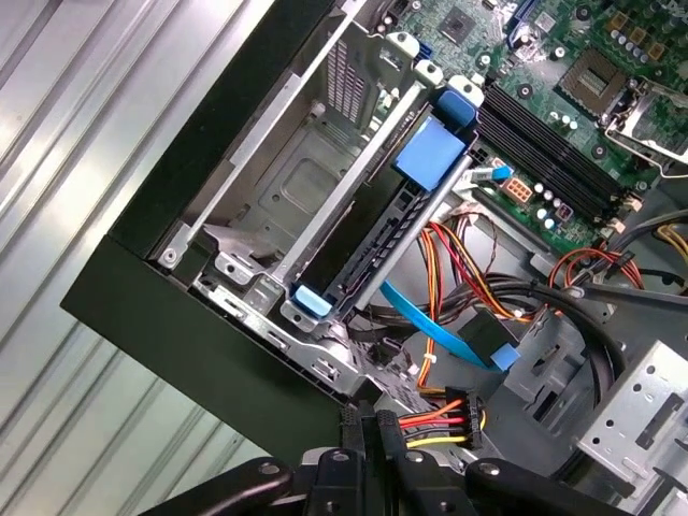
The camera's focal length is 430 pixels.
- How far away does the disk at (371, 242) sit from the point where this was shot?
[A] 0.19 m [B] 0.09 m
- A
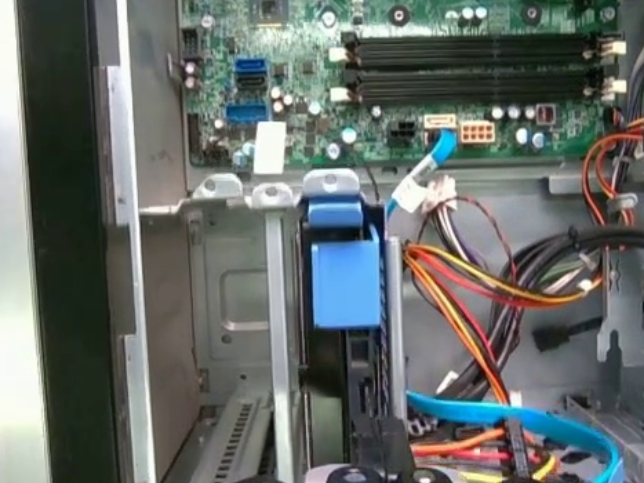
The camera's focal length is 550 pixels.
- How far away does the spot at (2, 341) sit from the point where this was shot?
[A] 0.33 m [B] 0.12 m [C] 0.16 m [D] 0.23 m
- A
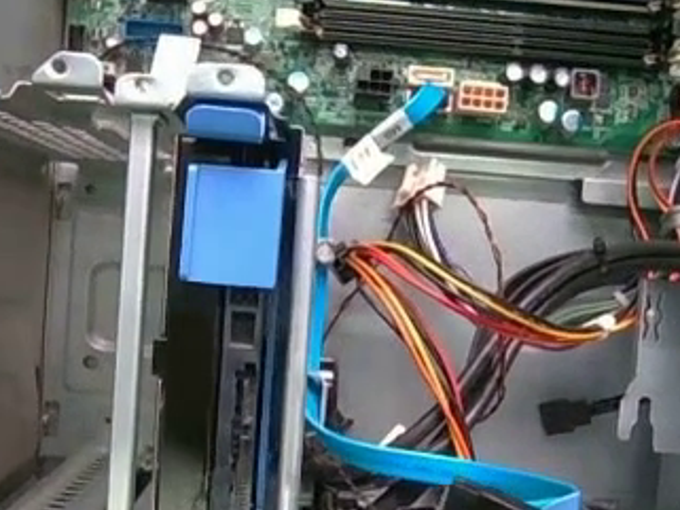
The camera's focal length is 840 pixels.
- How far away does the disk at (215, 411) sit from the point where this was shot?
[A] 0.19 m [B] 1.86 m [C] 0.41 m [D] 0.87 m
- A
